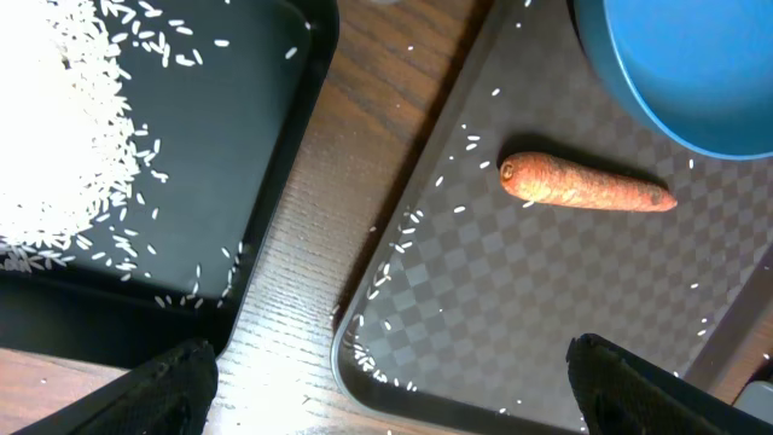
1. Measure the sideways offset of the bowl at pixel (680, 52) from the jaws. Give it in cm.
Just about 17.1 cm right.
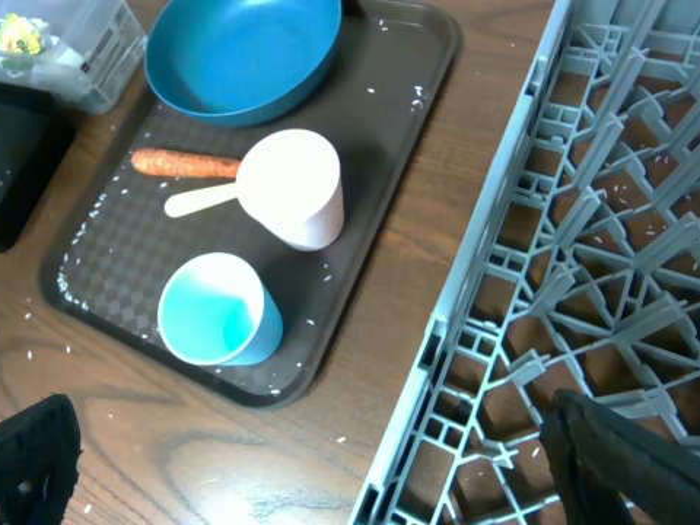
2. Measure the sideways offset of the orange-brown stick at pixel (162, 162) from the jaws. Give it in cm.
Just about 13.5 cm left.
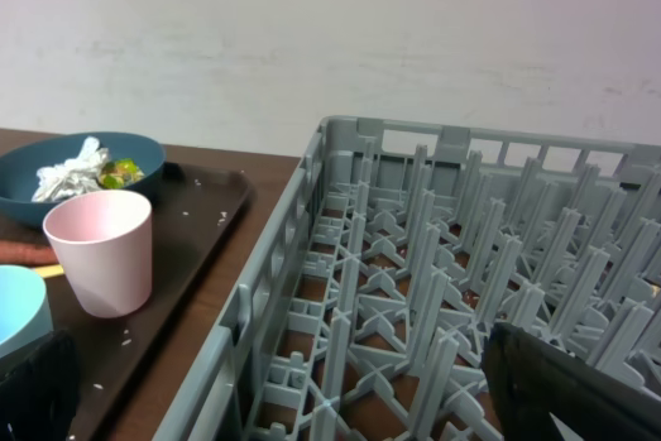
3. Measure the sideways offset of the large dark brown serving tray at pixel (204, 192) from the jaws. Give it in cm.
Just about 9.1 cm left.
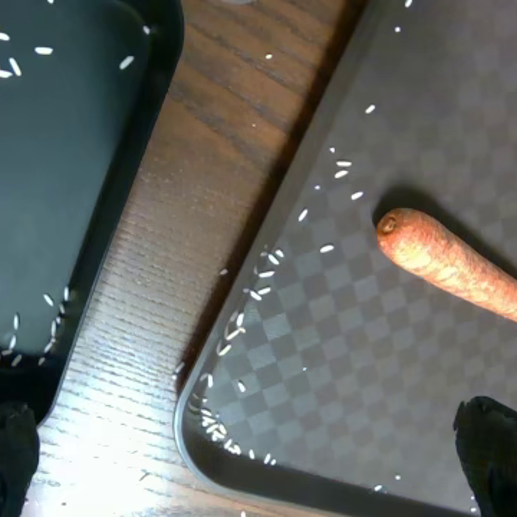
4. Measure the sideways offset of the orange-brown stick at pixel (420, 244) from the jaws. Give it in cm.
Just about 8.1 cm right.
